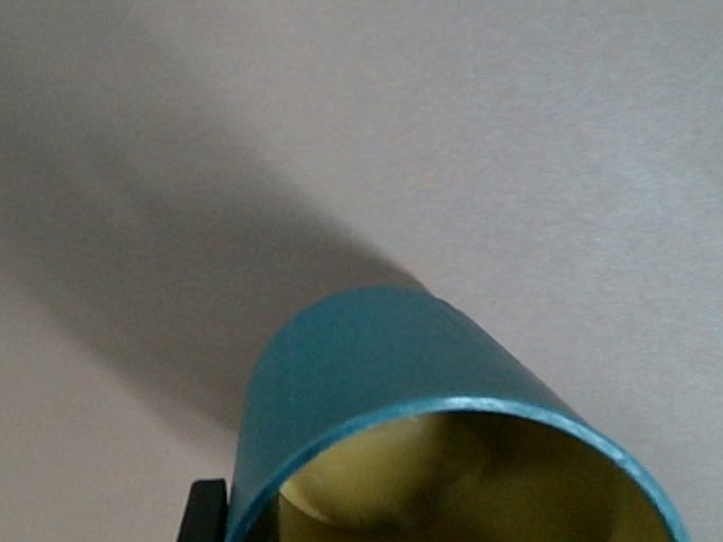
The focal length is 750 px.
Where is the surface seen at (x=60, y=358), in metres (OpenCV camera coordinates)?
(-0.100, 0.029, 0.240)

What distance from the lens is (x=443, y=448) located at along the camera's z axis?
21.4cm

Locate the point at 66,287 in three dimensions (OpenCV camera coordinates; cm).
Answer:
(-9.6, 0.5, 23.5)

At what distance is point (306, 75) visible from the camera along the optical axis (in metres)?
0.22

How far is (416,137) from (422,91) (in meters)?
0.01

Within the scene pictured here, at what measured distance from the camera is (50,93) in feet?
0.72

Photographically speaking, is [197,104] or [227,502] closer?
[227,502]

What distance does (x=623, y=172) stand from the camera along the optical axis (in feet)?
0.74

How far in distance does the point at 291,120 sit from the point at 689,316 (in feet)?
0.44

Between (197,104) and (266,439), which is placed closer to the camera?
(266,439)

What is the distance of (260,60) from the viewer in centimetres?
21.8

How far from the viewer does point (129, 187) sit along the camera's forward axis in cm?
22.7

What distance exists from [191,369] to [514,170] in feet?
0.39

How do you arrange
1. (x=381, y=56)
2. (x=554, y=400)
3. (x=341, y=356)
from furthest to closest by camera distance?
(x=381, y=56), (x=341, y=356), (x=554, y=400)

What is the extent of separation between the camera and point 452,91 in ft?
0.72

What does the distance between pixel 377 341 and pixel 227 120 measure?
0.10 m

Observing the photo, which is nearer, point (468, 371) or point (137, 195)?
point (468, 371)

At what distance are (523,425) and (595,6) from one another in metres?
0.12

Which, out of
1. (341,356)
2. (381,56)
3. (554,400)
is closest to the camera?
(554,400)

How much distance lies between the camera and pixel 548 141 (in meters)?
0.22

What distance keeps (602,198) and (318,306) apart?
0.09 meters

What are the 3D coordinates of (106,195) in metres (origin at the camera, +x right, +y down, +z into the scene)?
(-0.080, -0.024, 0.228)

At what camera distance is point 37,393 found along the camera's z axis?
0.24m
